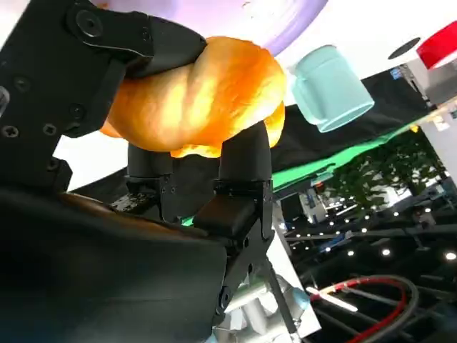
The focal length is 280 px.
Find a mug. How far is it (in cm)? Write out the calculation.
Location: (328, 86)
Opposite edges: (299, 107), (354, 71)
Span in the image = sqrt((354 - 299)**2 + (107 - 71)**2) = 66 px
Real span ~ 8.3 cm
Distance from the camera = focal length * real span / span in the image = 280 * 8.3 / 66 = 35.2 cm
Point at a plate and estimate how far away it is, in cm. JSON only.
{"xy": [236, 15], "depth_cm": 22.9}
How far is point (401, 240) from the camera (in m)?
4.759
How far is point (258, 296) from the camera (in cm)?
127.3
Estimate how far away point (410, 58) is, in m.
0.597
